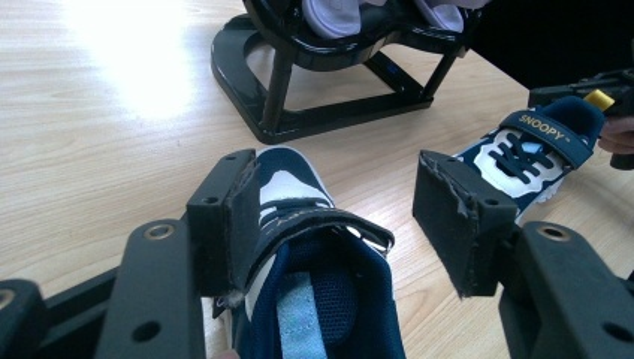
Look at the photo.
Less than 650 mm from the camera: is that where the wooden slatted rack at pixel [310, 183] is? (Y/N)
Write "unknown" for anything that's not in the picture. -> unknown
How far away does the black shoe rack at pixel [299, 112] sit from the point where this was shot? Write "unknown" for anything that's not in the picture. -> Relative to the camera, the black shoe rack at pixel [299, 112] sits at a depth of 340 mm.
